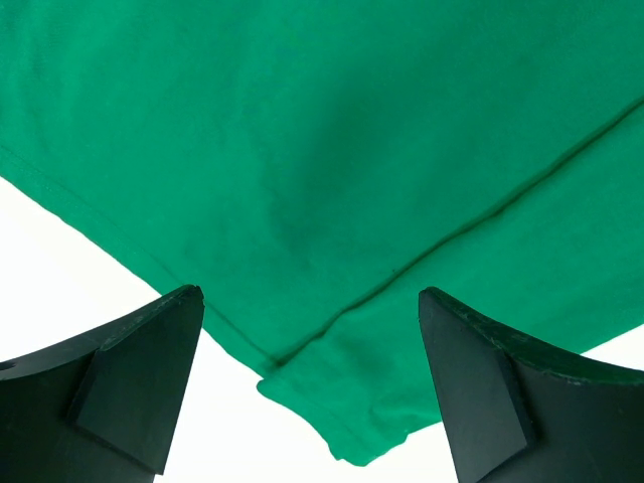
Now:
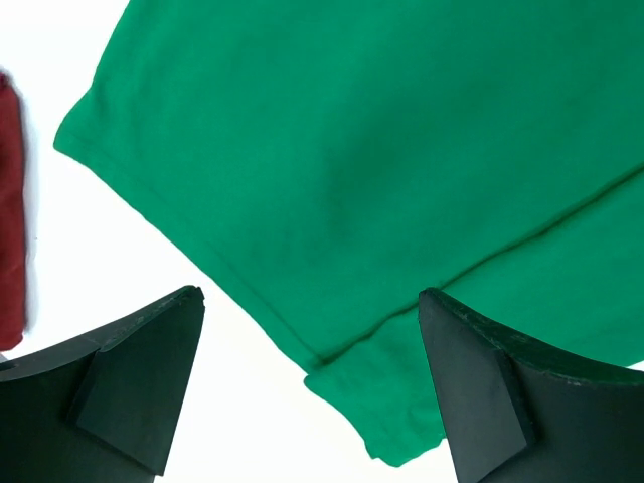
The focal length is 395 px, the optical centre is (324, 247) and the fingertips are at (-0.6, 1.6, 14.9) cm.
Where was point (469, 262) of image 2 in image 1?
[421, 248]
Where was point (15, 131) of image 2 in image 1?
out of view
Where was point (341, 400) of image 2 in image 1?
[299, 404]
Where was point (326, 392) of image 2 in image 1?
[282, 396]
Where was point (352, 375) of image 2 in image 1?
[308, 376]
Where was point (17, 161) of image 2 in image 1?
out of view
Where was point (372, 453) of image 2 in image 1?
[337, 455]
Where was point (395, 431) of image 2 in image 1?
[359, 431]
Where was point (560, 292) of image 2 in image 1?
[520, 275]
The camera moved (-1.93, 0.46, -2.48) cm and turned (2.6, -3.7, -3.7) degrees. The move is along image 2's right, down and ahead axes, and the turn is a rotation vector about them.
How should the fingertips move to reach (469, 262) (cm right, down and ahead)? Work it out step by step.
In image 1: (421, 248)
Lens distortion: small
Corrected for the turn = (421, 248) rotated by (-2.6, 3.7, 3.7) degrees = (448, 273)
Parallax in x = 448 - 469 = -21 px
Pixels from centre = 448 - 324 = 124 px
Depth = (focal length × move right - pixels from centre × move ahead) / parallax = (395 × (-1.93) - 124 × (-2.48)) / (-21) = (-762.35 - (-307.52)) / (-21) = -454.83 / (-21) = 21.7 cm
Right of the camera = (x - centre x) × depth / focal length = (469 - 324) × 21.7 / 395 = 8.0 cm
Down from the camera = (y - centre y) × depth / focal length = (262 - 247) × 21.7 / 395 = 0.8 cm
From the fingertips = (right, down, depth) - fingertips = (8.0, 0.8, 21.7) - (-0.6, 1.6, 14.9) = (8.6, -0.8, 6.8) cm
Would closing now pinch that exact spot? no
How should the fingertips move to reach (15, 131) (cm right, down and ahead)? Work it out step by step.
In image 1: out of view, so can't triangulate
Depth ≈ 27.4 cm
Right of the camera ≈ -21.8 cm
Down from the camera ≈ -8.2 cm
From the fingertips = (right, down, depth) - fingertips = (-21.8, -8.2, 27.4) - (-0.6, 1.6, 14.9) = (-21.2, -9.8, 12.5) cm
Would closing now pinch that exact spot? no
